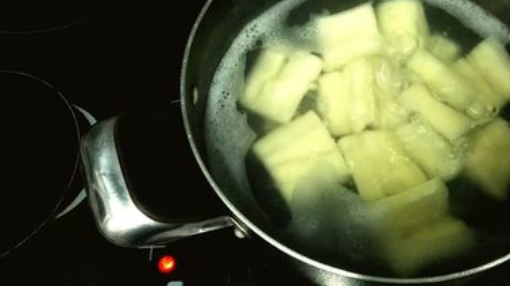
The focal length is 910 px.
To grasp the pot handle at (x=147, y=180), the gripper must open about 8 centimeters.
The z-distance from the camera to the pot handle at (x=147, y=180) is 55 centimeters.
